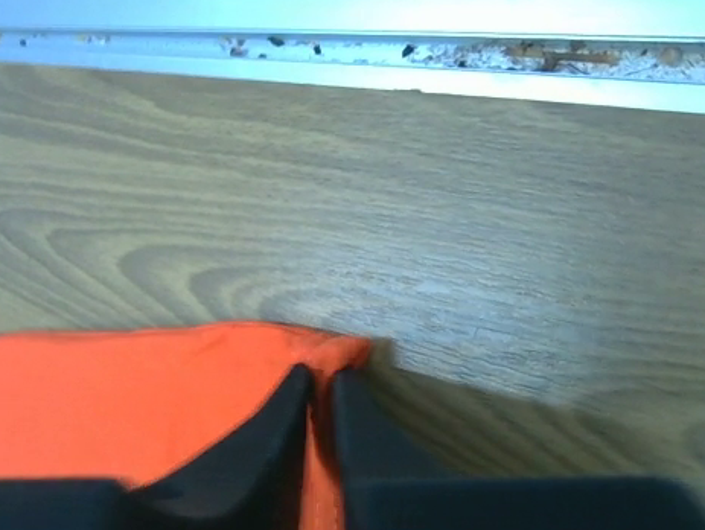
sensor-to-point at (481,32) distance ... 6 in
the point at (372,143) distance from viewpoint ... 6 in
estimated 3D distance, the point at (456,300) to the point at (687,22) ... 3 in
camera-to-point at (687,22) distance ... 5 in
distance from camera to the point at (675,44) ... 5 in
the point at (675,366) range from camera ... 5 in
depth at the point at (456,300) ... 6 in
